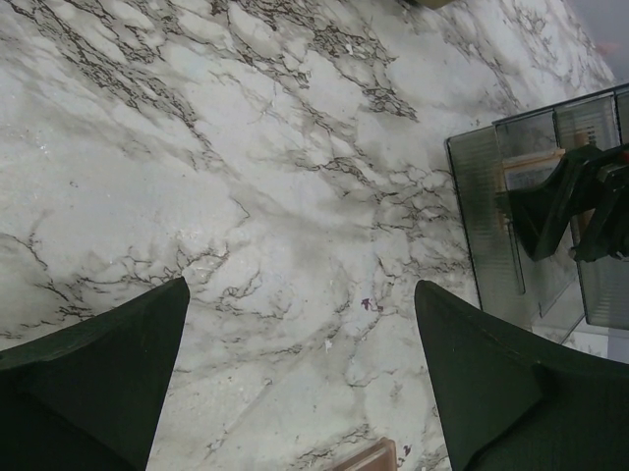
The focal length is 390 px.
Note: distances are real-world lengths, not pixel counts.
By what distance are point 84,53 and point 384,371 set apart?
0.286 meters

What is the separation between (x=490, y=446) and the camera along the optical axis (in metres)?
0.085

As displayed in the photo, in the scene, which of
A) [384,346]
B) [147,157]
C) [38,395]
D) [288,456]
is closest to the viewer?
[38,395]

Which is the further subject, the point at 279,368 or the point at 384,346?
the point at 384,346

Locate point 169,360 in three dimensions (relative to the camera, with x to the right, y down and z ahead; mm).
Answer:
(-51, 41, 131)

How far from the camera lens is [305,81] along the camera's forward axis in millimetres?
267

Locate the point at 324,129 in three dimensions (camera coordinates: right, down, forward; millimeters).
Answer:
(5, -80, 277)

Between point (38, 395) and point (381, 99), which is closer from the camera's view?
point (38, 395)

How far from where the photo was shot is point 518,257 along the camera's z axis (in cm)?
34.8

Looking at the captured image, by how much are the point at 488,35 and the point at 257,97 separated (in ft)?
1.071

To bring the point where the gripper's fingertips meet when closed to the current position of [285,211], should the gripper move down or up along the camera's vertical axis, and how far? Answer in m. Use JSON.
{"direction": "up", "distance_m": 0.038}

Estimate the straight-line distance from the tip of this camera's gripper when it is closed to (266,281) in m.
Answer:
0.098

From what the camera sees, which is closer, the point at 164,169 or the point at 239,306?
the point at 164,169

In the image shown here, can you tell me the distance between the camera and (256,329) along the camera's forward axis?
23.8 centimetres

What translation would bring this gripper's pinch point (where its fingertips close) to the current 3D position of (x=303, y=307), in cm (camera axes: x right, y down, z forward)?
(-0.3, 2.7, 11.2)

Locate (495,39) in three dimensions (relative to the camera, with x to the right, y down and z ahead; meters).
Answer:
(0.204, -0.231, 0.438)

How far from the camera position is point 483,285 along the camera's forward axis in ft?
1.271

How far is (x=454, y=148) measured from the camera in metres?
0.365

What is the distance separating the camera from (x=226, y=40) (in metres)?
0.232

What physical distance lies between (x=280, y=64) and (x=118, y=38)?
9.9 centimetres

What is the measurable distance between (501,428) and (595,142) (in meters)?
0.390

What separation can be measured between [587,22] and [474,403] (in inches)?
30.85

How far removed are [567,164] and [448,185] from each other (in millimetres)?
118

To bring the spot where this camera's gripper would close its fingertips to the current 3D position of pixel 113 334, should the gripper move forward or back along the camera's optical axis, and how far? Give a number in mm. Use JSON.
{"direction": "back", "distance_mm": 54}

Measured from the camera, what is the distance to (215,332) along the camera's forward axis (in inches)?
8.74

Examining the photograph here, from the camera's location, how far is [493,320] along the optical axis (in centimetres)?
10.1

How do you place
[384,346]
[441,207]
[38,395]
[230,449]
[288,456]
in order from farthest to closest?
[441,207], [384,346], [288,456], [230,449], [38,395]
